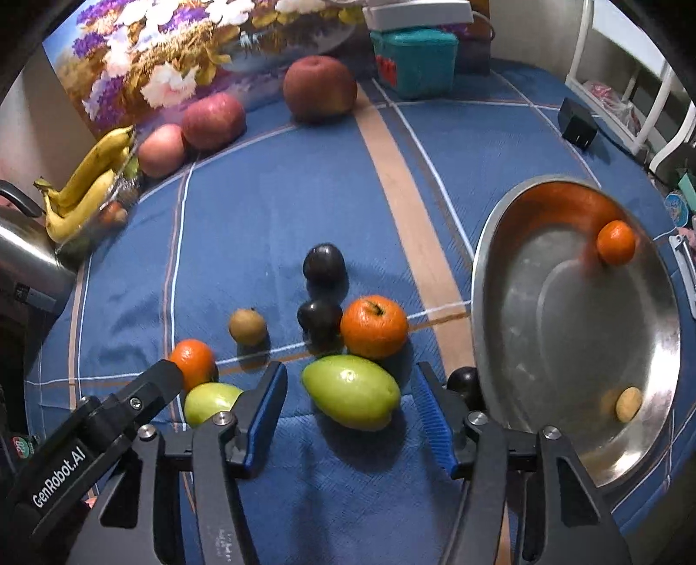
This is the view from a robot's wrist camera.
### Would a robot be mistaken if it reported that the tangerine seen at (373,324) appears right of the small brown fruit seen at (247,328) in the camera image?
no

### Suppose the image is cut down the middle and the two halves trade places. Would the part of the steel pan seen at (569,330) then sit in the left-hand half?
yes

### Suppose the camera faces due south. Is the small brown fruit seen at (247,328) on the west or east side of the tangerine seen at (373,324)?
east

